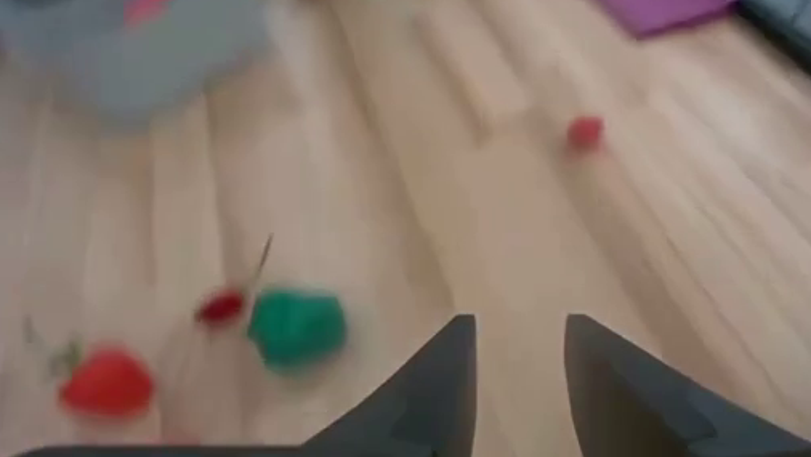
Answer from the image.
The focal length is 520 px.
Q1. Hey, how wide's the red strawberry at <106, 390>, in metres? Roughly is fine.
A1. 0.04 metres

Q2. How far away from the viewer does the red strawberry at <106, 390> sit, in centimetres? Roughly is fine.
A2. 29 centimetres

